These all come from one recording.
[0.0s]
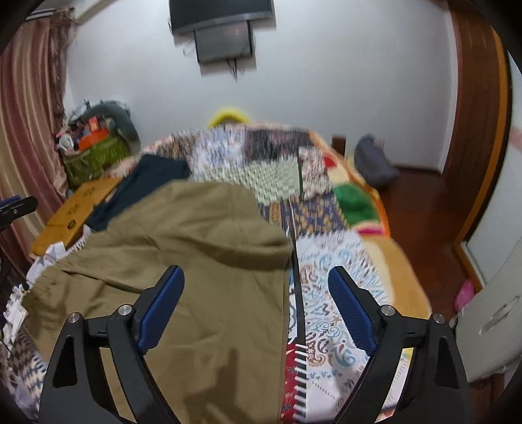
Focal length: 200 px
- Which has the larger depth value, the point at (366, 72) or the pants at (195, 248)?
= point at (366, 72)
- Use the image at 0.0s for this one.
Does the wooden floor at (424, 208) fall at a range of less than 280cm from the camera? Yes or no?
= Yes.
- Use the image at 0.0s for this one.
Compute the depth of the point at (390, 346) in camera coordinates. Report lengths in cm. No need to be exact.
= 5
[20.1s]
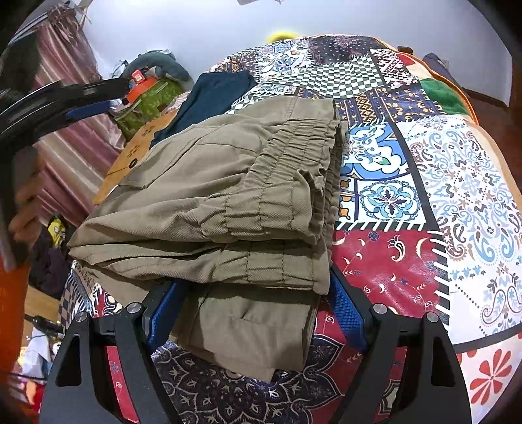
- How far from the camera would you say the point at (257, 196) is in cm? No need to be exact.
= 10
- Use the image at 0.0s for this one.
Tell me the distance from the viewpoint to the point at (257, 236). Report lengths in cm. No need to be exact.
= 28
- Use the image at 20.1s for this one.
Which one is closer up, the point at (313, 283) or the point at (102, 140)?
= point at (313, 283)
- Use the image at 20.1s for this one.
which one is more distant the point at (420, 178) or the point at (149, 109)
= point at (149, 109)
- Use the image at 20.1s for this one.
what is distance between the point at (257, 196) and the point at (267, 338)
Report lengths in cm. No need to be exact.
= 8
